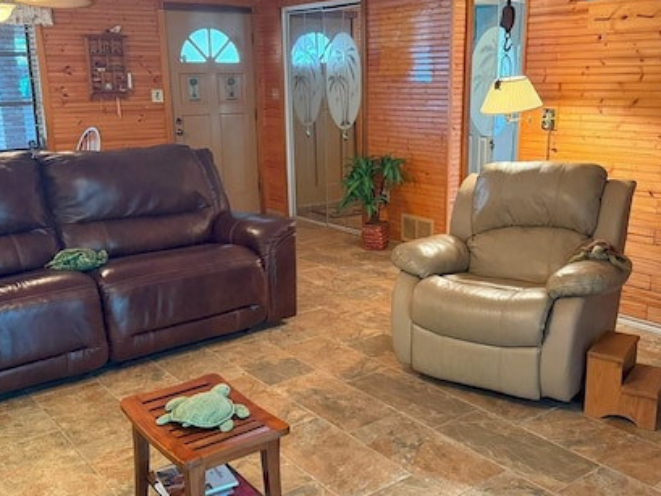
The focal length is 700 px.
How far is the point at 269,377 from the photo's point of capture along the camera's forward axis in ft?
11.4

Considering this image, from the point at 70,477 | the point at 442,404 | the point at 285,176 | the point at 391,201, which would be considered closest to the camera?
the point at 70,477

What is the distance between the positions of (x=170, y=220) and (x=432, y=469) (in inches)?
89.0

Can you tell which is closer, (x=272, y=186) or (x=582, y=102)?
(x=582, y=102)

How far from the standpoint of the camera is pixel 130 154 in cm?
421

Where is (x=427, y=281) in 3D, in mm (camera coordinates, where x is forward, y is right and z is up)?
(3320, 464, -162)

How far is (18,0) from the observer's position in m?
4.34

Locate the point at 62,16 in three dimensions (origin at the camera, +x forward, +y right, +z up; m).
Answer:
(5.98, -2.27, 1.96)

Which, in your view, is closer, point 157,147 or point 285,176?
point 157,147

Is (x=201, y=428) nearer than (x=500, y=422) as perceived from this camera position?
Yes

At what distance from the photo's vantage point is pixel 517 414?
9.95 ft

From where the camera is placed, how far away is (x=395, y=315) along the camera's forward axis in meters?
3.45

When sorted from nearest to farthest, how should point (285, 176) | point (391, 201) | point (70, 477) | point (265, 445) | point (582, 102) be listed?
point (265, 445), point (70, 477), point (582, 102), point (391, 201), point (285, 176)

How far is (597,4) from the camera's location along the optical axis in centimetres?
386

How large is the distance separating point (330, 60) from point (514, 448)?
176 inches

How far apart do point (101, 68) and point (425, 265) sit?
161 inches

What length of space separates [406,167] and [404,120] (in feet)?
1.24

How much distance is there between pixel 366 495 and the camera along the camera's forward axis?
247 cm

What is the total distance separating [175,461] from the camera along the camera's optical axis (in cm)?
189

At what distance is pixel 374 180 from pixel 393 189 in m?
0.19

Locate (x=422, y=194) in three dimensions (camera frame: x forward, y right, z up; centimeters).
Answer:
(563, 75, 43)

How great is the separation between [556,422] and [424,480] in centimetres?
75

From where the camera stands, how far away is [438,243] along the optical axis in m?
3.55
